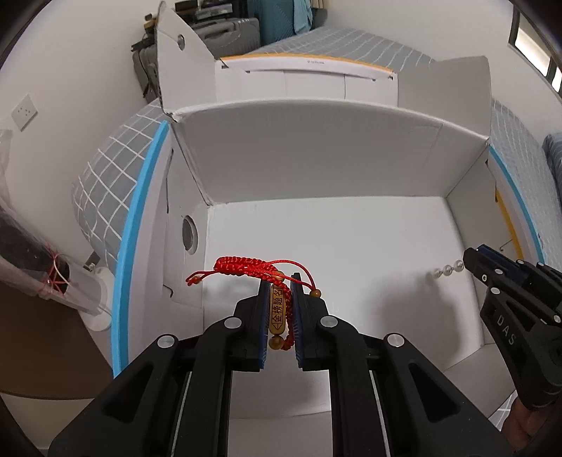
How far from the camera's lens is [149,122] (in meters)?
0.31

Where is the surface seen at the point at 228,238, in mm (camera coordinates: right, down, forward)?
(-52, 8, 215)

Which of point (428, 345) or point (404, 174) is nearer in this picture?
point (428, 345)

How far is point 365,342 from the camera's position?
0.218ft

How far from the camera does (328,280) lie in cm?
19.7

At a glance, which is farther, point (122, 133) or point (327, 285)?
point (122, 133)

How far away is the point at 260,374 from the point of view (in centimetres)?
15.7

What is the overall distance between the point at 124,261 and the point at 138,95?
0.88m

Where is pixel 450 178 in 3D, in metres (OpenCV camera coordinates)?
(0.220, -0.068, 0.208)

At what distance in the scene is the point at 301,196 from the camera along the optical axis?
236 millimetres

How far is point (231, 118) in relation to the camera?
0.460 ft

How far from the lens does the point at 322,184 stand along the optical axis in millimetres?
220

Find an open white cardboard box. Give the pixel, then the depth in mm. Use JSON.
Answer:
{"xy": [316, 162], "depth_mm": 189}

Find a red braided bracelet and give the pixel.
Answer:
[253, 265]

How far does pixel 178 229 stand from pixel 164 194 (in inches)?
1.33

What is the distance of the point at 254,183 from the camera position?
0.21 m

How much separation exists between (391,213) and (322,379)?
19.5 centimetres

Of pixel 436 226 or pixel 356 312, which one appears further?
pixel 436 226

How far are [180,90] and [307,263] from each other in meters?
0.20

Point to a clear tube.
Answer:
(52, 281)
